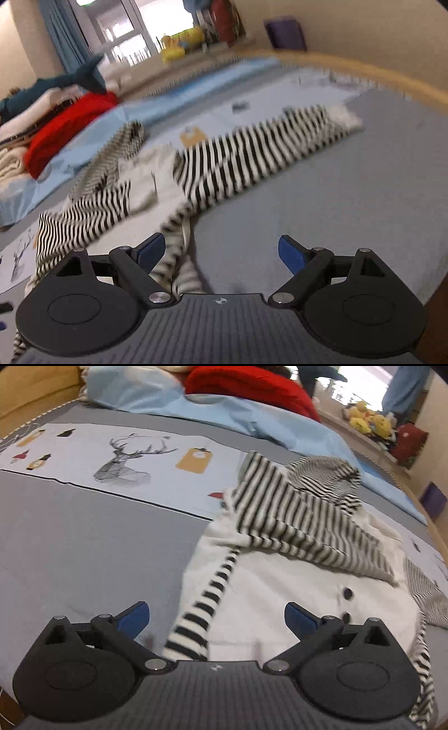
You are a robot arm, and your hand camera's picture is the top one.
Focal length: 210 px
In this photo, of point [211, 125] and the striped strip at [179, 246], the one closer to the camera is the striped strip at [179, 246].
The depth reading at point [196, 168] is 408 millimeters.
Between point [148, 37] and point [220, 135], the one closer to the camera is point [220, 135].
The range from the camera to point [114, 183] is 483 millimeters.
